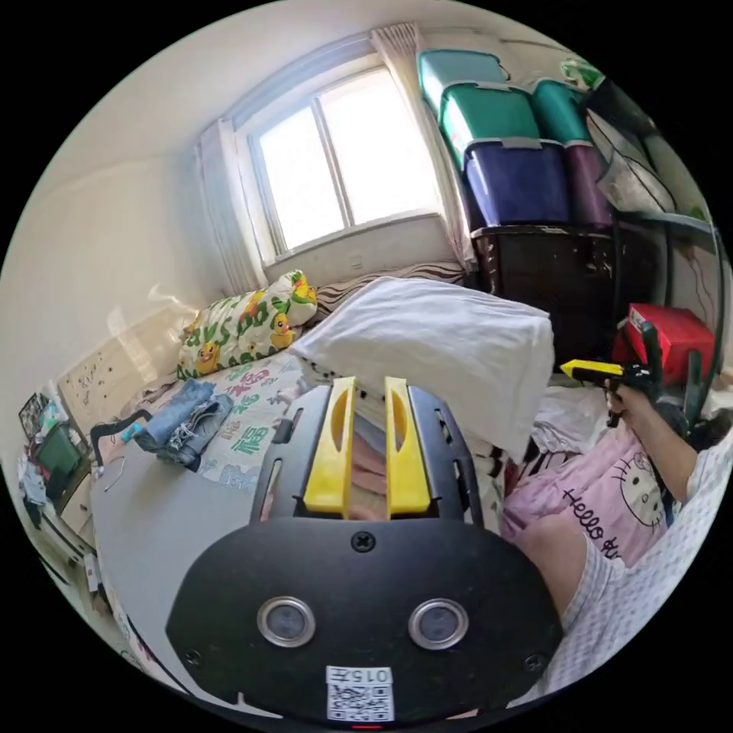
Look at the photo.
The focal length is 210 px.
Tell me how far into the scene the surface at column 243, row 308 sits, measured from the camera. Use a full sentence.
The depth of the surface at column 243, row 308 is 46.1 in.
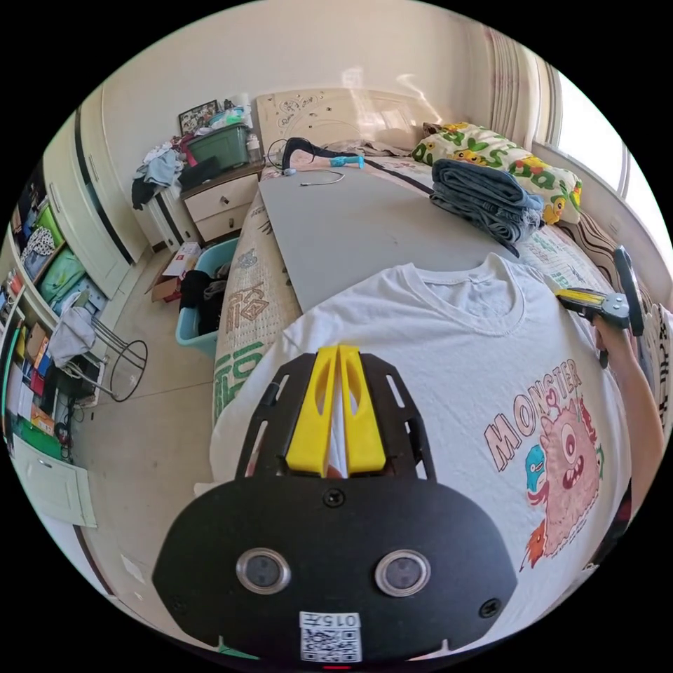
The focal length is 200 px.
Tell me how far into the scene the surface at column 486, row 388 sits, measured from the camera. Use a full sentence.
The depth of the surface at column 486, row 388 is 6.0 in.
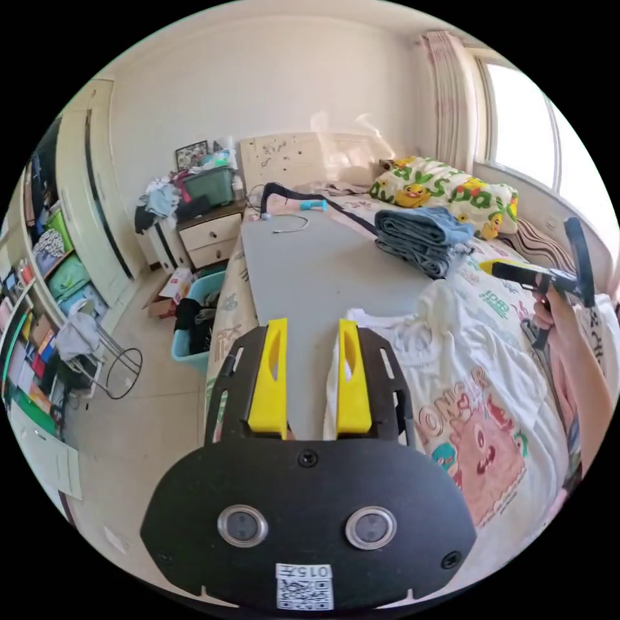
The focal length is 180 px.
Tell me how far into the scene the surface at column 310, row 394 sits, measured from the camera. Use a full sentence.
The depth of the surface at column 310, row 394 is 9.3 in.
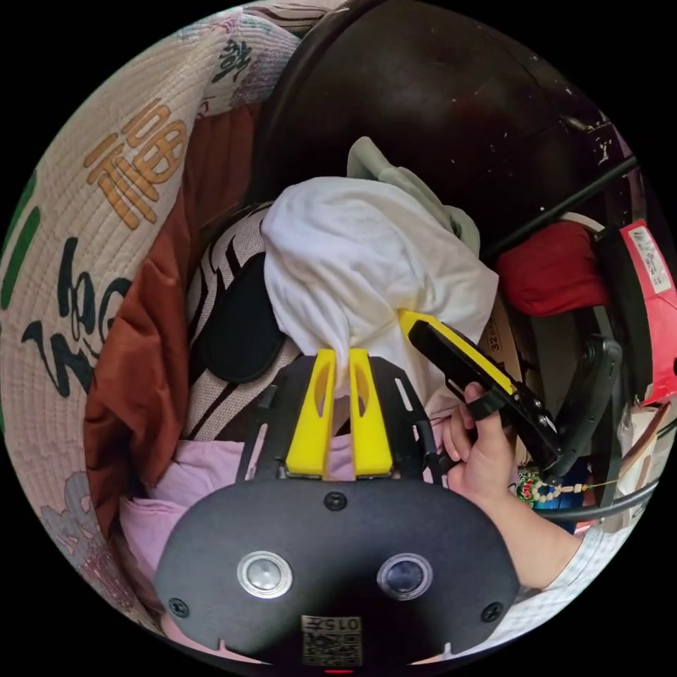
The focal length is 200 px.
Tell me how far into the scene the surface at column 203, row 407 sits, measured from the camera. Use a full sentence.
The depth of the surface at column 203, row 407 is 6.4 in.
